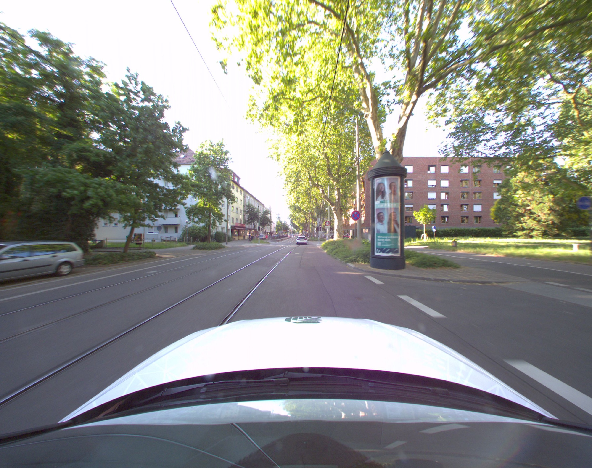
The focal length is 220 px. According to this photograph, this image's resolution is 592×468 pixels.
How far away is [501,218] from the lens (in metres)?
37.9

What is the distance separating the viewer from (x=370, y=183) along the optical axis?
1011 cm

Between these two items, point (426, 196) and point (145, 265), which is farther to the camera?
point (426, 196)

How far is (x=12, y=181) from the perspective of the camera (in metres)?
15.9

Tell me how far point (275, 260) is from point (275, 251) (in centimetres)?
749

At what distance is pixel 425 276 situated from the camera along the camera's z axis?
7.90 m

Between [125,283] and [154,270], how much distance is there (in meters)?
3.01

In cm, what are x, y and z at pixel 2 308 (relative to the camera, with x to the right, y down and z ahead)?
(-644, 161, 480)

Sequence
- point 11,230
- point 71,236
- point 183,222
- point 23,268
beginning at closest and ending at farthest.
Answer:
1. point 23,268
2. point 11,230
3. point 71,236
4. point 183,222

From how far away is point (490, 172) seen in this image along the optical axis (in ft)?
180

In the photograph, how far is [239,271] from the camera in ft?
30.2

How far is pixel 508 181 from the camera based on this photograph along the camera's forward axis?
36170 mm

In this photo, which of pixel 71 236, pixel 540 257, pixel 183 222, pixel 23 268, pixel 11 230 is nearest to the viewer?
pixel 23 268

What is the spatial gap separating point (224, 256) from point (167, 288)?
984cm

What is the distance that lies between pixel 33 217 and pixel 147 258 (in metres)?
7.87

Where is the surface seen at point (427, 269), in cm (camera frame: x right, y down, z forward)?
(529, 150, 920)

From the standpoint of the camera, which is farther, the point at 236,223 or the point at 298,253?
the point at 236,223

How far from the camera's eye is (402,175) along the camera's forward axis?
9644mm

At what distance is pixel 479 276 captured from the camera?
7.71 meters

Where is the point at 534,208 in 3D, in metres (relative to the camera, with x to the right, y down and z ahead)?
(34.58, -3.51, 32.71)

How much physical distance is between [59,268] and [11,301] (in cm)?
495

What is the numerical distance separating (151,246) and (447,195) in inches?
2464

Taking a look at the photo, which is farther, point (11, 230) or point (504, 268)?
point (11, 230)
